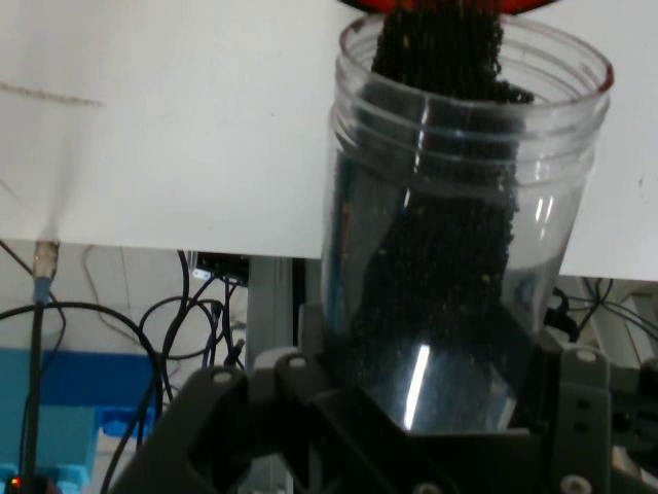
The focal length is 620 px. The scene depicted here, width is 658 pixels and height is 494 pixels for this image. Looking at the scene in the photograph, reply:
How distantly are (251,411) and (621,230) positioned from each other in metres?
0.390

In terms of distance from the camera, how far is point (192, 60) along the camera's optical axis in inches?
12.21

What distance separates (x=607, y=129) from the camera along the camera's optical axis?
1.193ft

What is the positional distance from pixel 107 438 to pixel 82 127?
1693 mm

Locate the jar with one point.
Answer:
[463, 237]

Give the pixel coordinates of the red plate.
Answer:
[524, 3]

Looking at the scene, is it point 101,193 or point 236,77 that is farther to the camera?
point 101,193

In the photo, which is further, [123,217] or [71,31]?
[123,217]

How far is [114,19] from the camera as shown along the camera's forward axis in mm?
290

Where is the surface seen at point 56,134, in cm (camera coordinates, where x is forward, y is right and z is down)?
(34.3, -14.9, -6.1)

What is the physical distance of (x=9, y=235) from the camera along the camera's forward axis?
1.332 feet

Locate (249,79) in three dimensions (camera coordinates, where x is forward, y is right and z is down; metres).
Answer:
(0.321, -0.041, -0.086)

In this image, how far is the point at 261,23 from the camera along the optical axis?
29.6 centimetres

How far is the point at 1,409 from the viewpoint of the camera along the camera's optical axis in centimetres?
149.7

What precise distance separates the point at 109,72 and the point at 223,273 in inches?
21.97

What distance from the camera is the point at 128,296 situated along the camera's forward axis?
1.393 meters

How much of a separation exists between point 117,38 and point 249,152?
0.310ft

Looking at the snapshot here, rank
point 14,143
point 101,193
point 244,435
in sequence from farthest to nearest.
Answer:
point 101,193
point 14,143
point 244,435

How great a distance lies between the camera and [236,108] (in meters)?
0.336
